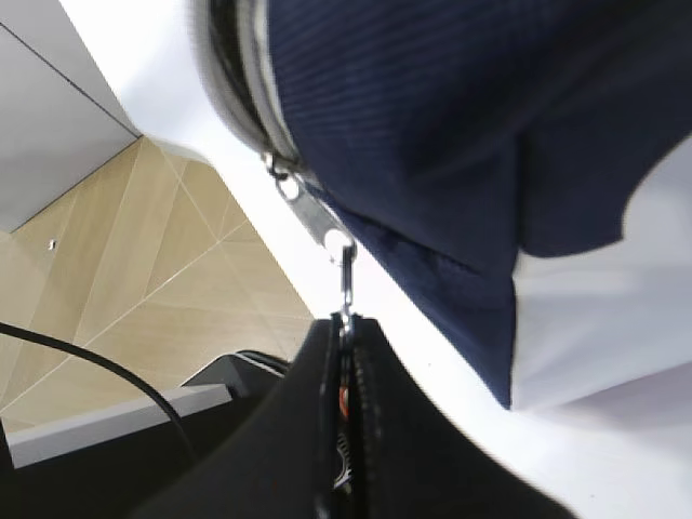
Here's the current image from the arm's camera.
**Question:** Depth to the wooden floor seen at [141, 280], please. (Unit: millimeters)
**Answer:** about 1178 millimeters

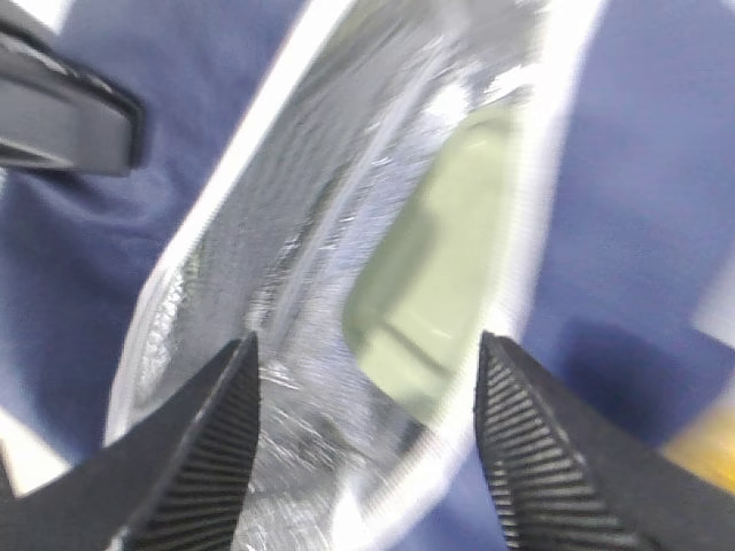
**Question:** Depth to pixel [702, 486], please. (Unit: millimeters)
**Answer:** about 68 millimeters

